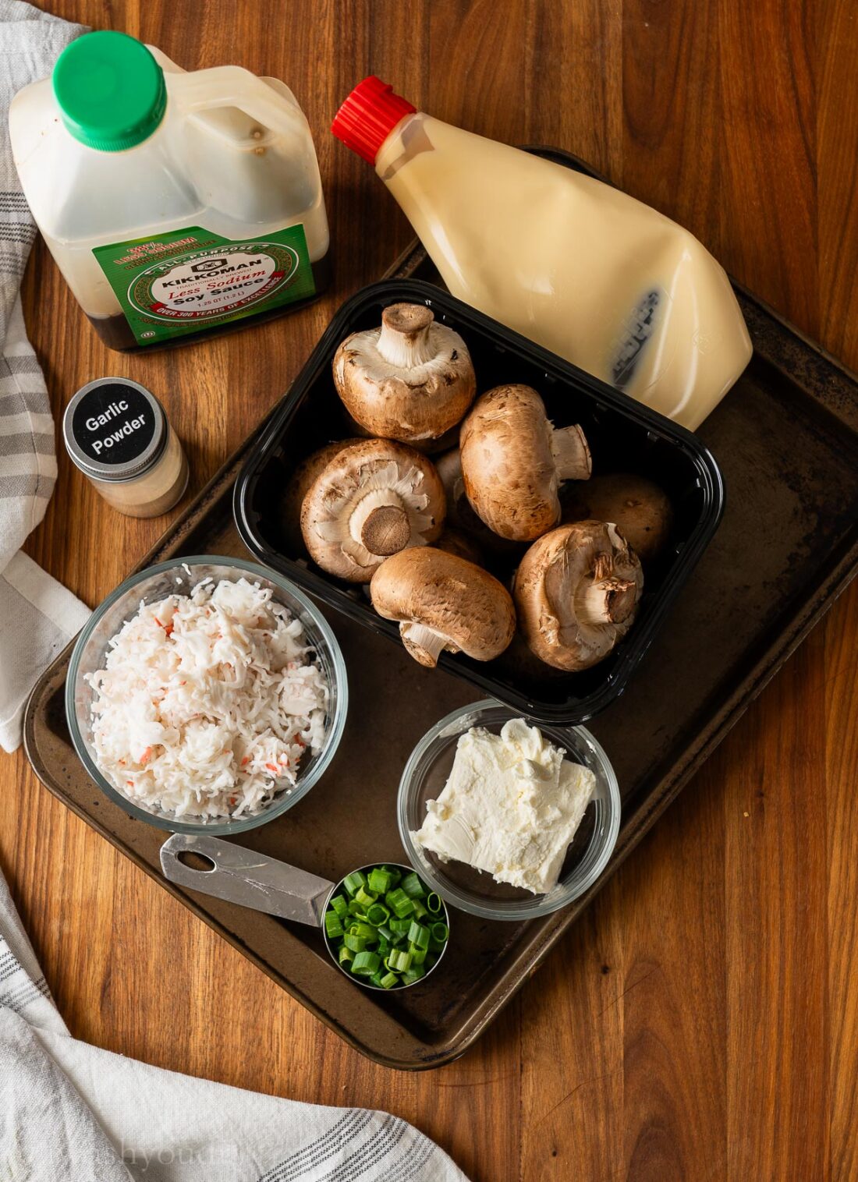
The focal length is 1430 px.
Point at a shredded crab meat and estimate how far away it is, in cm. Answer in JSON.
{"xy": [208, 703], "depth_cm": 60.5}
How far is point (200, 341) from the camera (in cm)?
66.6
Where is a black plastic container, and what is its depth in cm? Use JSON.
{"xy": [564, 407], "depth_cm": 60.1}
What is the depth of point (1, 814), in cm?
66.4
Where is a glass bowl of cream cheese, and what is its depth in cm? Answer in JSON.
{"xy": [507, 812], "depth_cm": 61.8}
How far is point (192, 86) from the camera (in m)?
0.563
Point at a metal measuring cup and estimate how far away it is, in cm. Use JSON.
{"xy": [267, 888], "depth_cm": 63.1}
